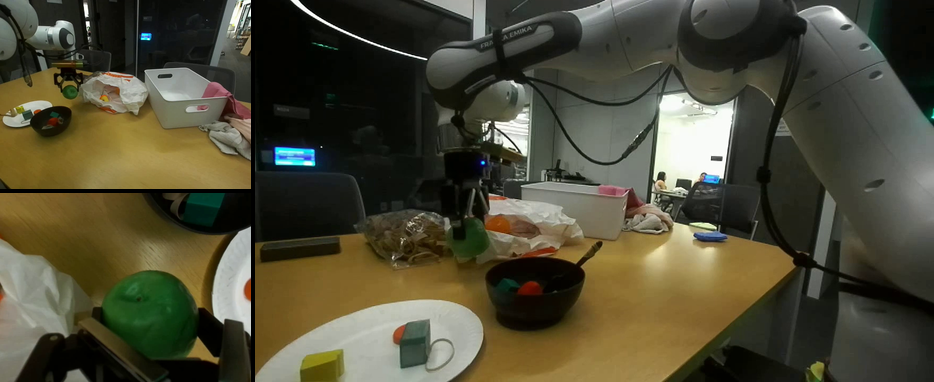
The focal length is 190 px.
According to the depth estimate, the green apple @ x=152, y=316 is 12.6cm from the camera.
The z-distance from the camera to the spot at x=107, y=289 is 25.5cm.
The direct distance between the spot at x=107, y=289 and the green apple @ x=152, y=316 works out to 13.6cm.
